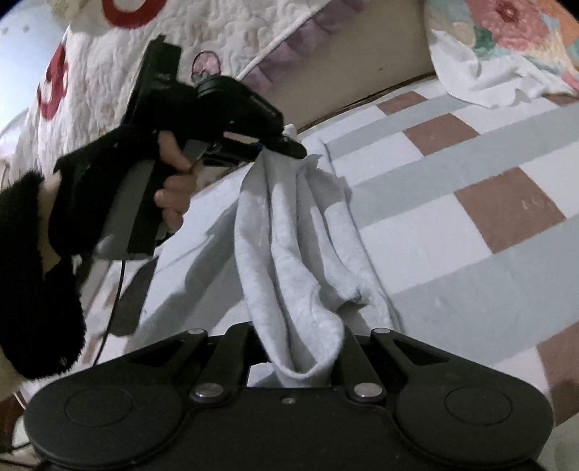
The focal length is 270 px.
Determine whether the surface at column 409, row 66 is located at a distance greater than 600 mm from the camera. Return JSON.
Answer: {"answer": false}
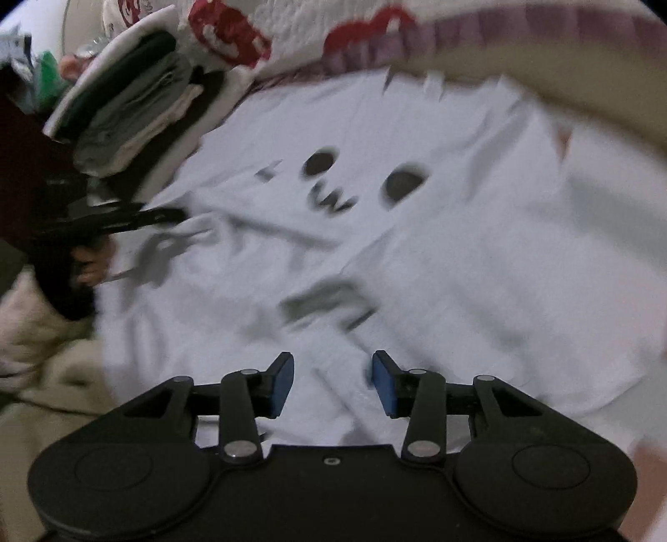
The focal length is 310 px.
Determine whether the surface at column 153, row 114 is located at a distance greater than 300 mm from the camera. Return JSON.
Answer: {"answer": true}
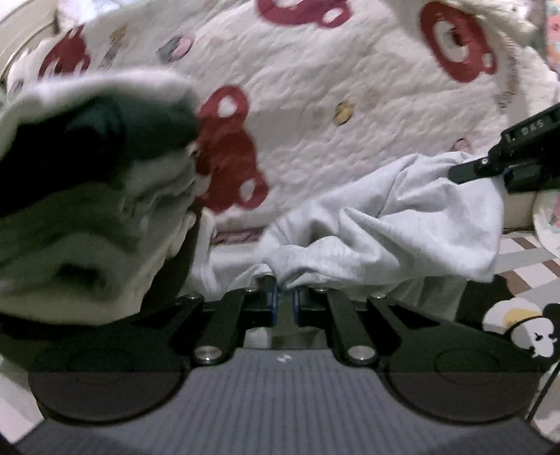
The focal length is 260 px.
Determine whether the surface at column 278, row 149 is located at a distance greater than 200 mm from the camera. Return JSON.
Answer: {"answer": true}
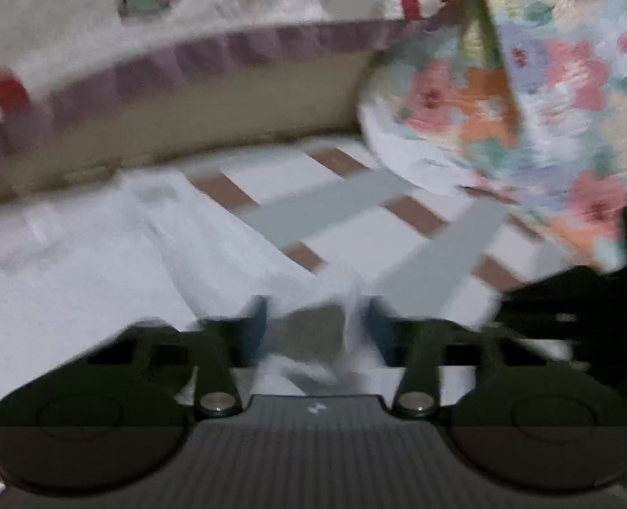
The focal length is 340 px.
Determine whether the surface at column 469, row 461 is located at a distance greater than 30 mm from the camera. Return JSON.
Answer: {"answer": true}
